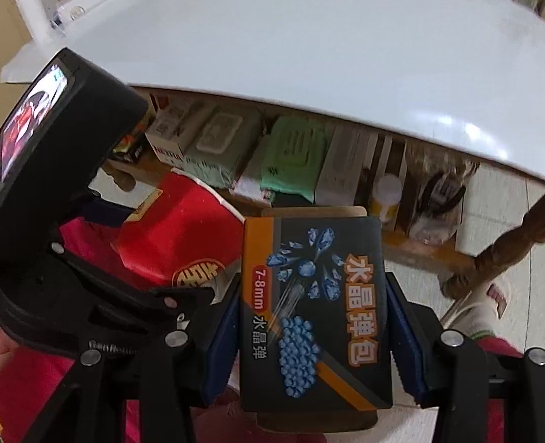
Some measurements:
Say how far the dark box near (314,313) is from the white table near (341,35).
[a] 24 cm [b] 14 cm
a
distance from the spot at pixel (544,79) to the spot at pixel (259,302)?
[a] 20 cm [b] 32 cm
b
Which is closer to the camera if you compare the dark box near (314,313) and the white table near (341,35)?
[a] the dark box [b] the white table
a
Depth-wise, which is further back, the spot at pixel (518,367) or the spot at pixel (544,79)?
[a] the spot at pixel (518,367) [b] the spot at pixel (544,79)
b
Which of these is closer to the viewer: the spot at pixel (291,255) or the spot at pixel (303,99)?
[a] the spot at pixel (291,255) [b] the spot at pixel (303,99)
a
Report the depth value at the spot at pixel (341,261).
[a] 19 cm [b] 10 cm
b
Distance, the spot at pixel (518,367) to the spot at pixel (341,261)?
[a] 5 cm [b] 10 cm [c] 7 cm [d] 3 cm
c
